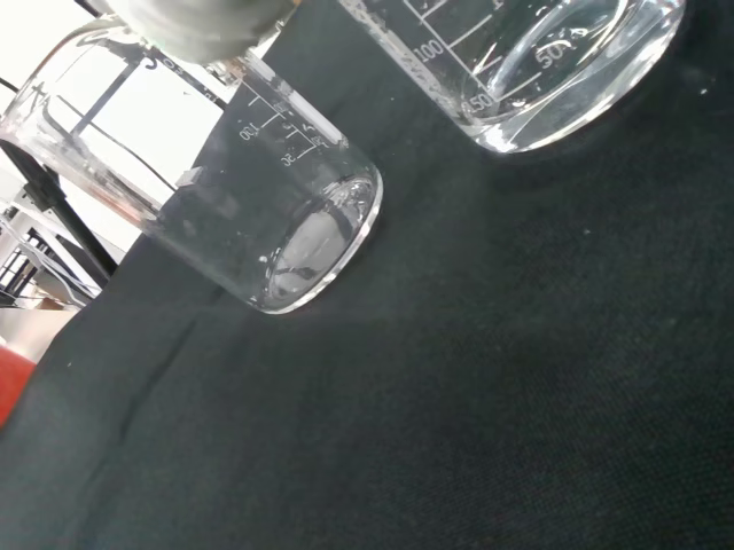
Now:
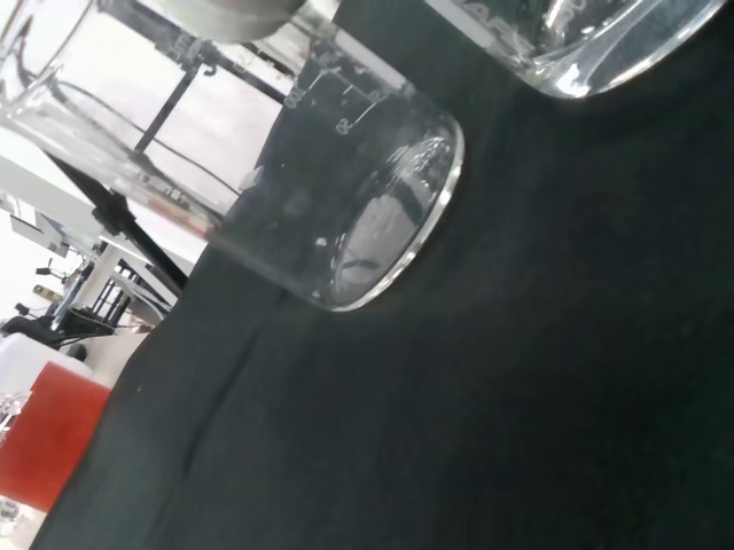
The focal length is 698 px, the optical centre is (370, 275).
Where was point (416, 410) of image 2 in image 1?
[328, 396]
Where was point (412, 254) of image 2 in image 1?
[333, 275]
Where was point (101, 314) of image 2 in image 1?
[3, 283]
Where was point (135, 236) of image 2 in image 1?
[65, 215]
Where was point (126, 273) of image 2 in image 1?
[34, 242]
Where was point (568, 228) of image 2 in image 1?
[450, 269]
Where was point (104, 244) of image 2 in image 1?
[15, 210]
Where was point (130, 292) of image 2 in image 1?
[37, 263]
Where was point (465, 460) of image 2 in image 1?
[360, 433]
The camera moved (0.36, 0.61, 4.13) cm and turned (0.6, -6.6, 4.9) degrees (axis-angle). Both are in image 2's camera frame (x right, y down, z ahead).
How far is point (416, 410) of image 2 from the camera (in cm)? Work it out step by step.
Match in image 1: (328, 396)
Lens distortion: small
Corrected for the turn = (328, 396) rotated by (-0.6, 6.6, -4.9) degrees = (419, 403)
Parallax in y = 403 − 410 = -7 px, too small to triangulate
Estimated depth ≈ 13.4 cm
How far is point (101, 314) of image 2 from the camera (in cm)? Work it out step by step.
Match in image 1: (3, 283)
Lens distortion: small
Corrected for the turn = (3, 283) rotated by (-0.6, 6.6, -4.9) degrees = (102, 316)
Parallax in y = 316 − 314 = 2 px, too small to triangulate
Estimated depth ≈ 216.9 cm
